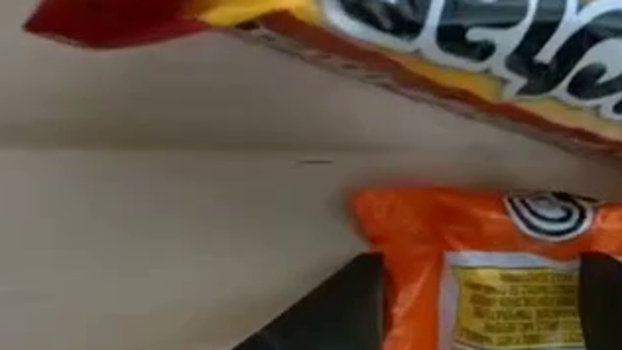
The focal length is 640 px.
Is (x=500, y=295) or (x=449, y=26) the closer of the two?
(x=449, y=26)

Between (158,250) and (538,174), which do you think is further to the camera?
(538,174)

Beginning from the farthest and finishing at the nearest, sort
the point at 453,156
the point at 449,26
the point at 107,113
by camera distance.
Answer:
the point at 453,156 → the point at 107,113 → the point at 449,26

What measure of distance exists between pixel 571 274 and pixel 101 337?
7.6 cm

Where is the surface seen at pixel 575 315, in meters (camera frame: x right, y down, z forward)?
(0.045, 0.024, 0.103)

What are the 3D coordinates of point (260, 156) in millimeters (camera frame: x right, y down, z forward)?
(-8, -3, 109)

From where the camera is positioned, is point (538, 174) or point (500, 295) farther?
point (538, 174)

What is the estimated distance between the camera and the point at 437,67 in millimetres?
73

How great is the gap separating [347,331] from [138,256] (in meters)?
0.043

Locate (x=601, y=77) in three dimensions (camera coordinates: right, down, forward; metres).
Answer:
(0.035, -0.012, 0.072)

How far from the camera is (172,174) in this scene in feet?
0.342

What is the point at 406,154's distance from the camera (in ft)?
0.386

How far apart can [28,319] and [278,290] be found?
0.038m

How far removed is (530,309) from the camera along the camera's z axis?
4.00 inches

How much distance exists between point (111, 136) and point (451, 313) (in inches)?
2.37

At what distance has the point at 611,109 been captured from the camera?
0.077 m

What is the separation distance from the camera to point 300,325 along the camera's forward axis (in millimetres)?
77

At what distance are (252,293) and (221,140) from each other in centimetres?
2.8

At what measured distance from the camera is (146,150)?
0.102 metres

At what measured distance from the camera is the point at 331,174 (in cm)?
11.3

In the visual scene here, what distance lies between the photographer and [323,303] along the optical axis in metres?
0.083

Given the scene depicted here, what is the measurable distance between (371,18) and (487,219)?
0.155 ft

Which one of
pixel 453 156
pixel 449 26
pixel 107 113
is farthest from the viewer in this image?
pixel 453 156
